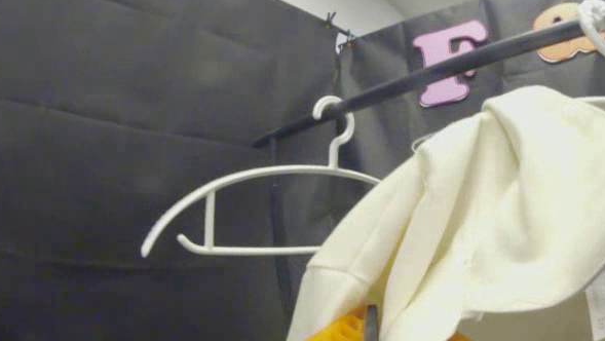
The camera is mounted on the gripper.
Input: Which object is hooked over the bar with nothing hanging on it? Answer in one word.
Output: Hanger
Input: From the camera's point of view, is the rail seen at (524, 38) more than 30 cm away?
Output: No.
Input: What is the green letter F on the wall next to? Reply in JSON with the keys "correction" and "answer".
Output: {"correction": "The letter F is pinkish purple, not green.", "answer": "It is next to an orange shape on the wall."}
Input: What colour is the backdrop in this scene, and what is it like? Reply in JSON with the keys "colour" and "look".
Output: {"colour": "black", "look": "creased sheets hung as walls"}
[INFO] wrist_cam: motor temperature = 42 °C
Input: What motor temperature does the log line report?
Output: 42 °C
